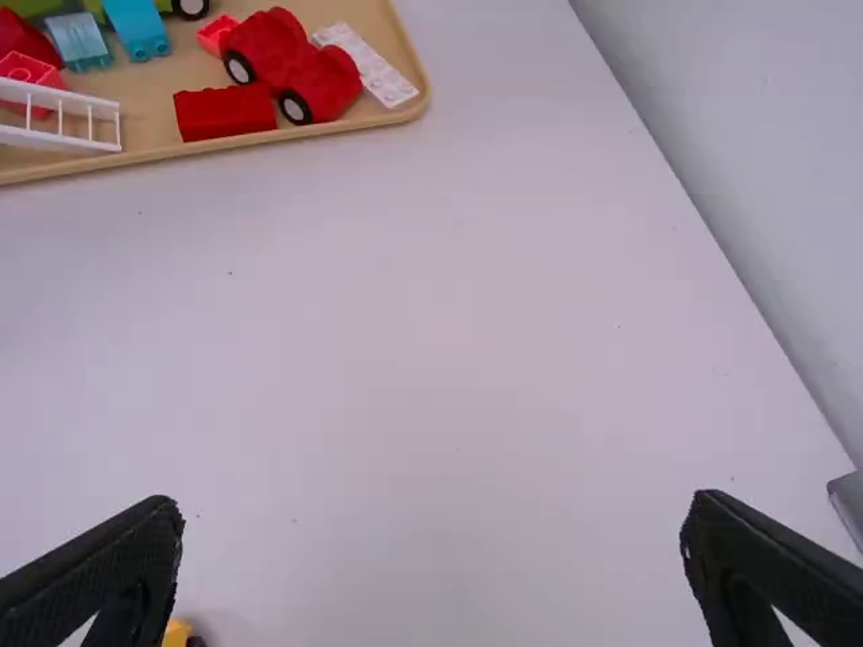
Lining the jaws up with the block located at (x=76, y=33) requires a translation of 25.3 cm left and 10.0 cm up.
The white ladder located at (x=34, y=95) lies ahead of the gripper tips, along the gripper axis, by 28.9 cm.
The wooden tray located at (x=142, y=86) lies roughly 41.5 cm from the fingertips.
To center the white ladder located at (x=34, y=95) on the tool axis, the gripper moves 25.2 cm left and 6.2 cm up.
